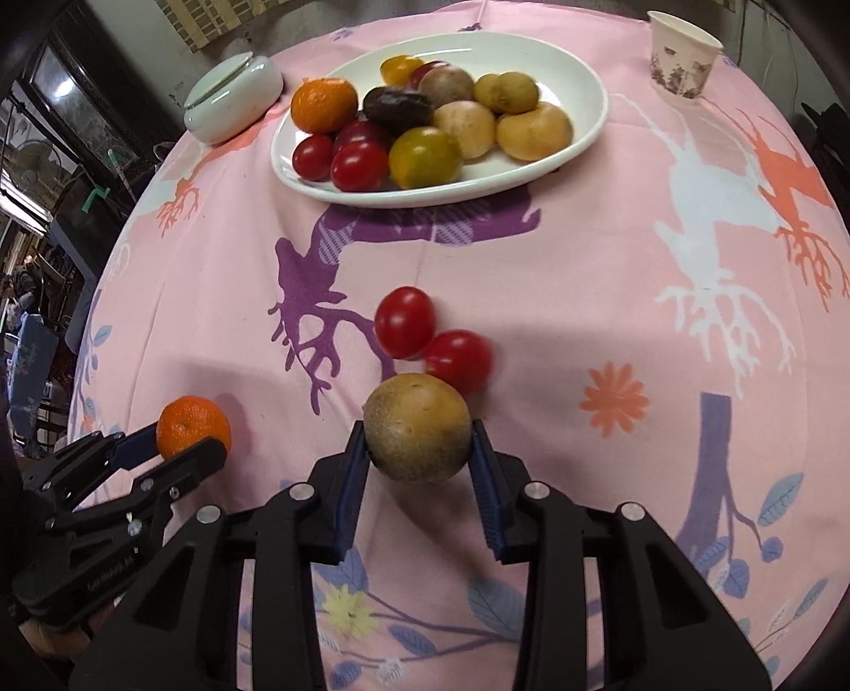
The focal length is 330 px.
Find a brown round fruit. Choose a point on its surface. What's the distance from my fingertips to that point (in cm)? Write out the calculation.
Where the fingertips would meet: at (424, 437), depth ≈ 12.9 cm
Brown round fruit: at (417, 426), depth ≈ 10.3 cm
Forward = object depth − fingertip depth = 10.3 − 12.9 = -2.6 cm
Right of the fingertips ≈ -0.2 cm
Down from the fingertips ≈ -1.1 cm
Total distance = √(forward² + right² + down²) = √((-2.6)² + (-0.2)² + (-1.1)²) = 2.8 cm
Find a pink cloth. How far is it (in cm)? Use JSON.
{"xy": [659, 291], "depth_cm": 13.6}
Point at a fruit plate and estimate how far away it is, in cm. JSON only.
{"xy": [588, 111], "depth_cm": 15.4}
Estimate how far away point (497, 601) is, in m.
0.12
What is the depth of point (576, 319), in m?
0.14
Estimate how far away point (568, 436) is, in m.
0.13
